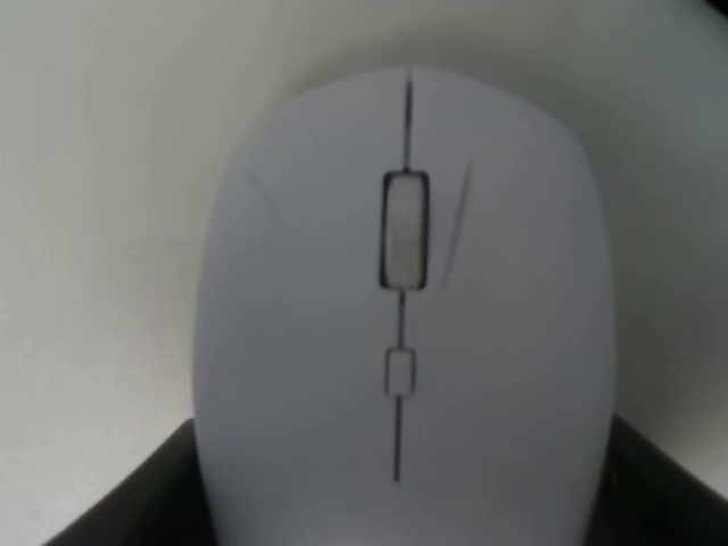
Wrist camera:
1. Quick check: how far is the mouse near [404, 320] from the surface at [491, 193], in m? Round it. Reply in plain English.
Measured in 3D, the distance from the mouse near [404, 320] to the surface at [491, 193] is 0.02 meters.
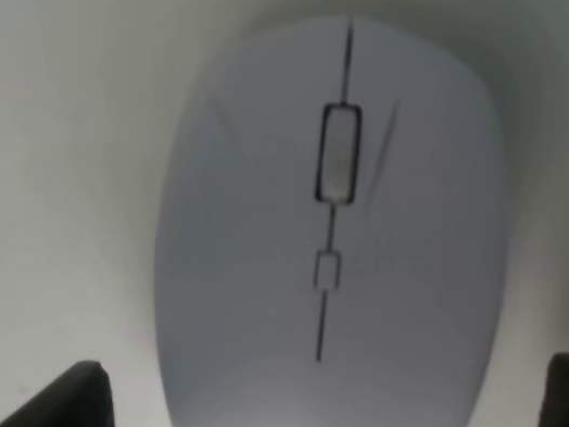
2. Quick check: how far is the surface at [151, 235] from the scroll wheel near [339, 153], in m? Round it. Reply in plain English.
Measured in 3D, the distance from the surface at [151, 235] to the scroll wheel near [339, 153] is 0.05 meters.
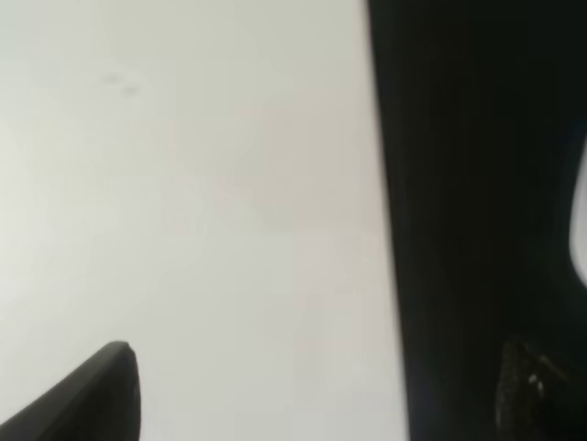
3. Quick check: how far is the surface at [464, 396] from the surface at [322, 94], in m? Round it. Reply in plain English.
Measured in 3D, the distance from the surface at [464, 396] to the surface at [322, 94] is 0.16 meters.
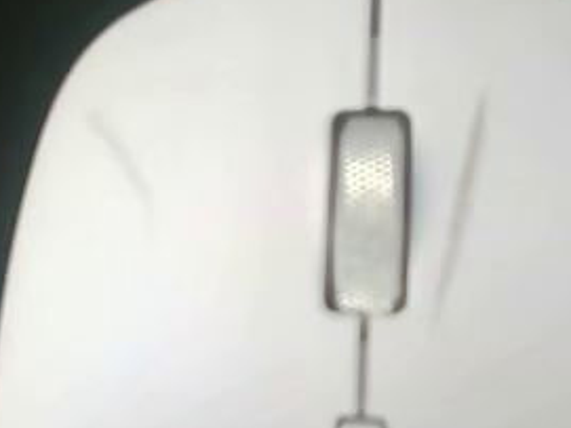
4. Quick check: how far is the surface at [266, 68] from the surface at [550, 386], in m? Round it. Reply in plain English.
Measured in 3D, the distance from the surface at [266, 68] to the surface at [550, 386] is 0.03 meters.
